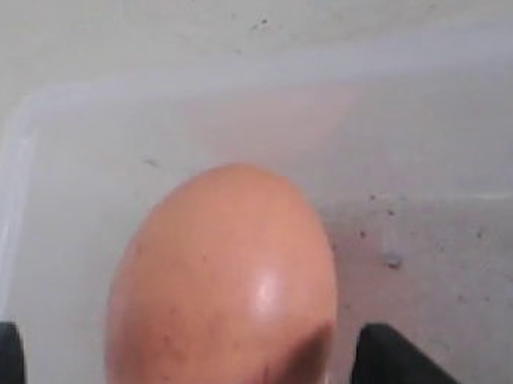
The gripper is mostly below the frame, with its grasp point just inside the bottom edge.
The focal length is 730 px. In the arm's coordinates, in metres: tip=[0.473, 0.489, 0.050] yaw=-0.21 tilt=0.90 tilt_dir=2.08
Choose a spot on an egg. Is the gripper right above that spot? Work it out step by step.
Egg: pixel (219, 319)
Spot straight below the gripper: (191, 375)
Error right in the image ≈ 0.005 m
Error up in the image ≈ 0.009 m
Image right, in the arm's axes = (cos(yaw), sin(yaw)) = (cos(-0.21), sin(-0.21)) = (0.978, -0.208)
Image up, in the arm's axes = (-sin(yaw), cos(yaw)) = (0.208, 0.978)
Move = error right * image right + error up * image up = 0.005 * (0.978, -0.208) + 0.009 * (0.208, 0.978) = (0.007, 0.008) m
Goal = tip + move = (0.473, 0.489) + (0.007, 0.008) = (0.480, 0.497) m
Distance to move = sqrt(0.007^2 + 0.008^2) = 0.011 m
Lined up (within 0.02 m)? 0.011 < 0.02, so yes
